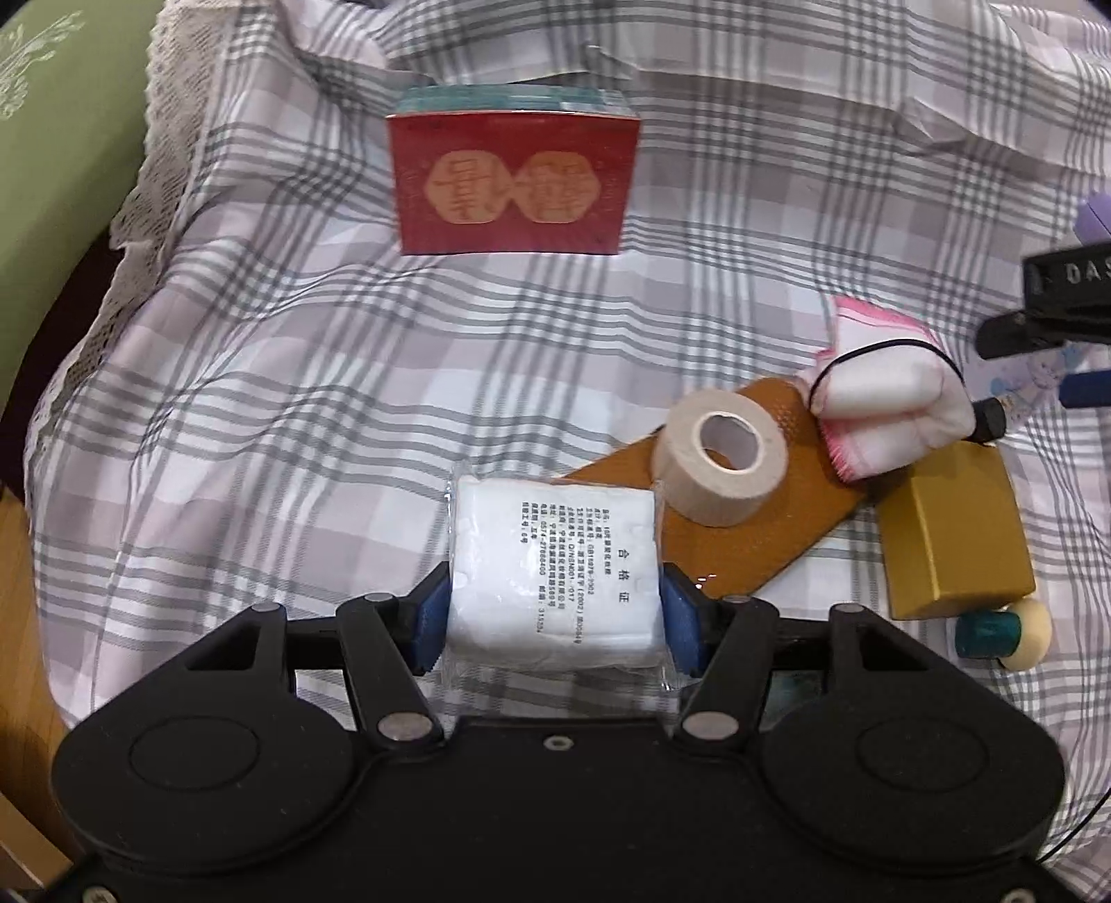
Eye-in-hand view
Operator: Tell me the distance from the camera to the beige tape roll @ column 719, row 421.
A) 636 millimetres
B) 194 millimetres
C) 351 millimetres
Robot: B
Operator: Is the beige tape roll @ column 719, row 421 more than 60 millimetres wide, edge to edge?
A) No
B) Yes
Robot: A
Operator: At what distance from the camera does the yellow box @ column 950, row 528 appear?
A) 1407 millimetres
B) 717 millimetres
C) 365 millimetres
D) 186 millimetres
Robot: D
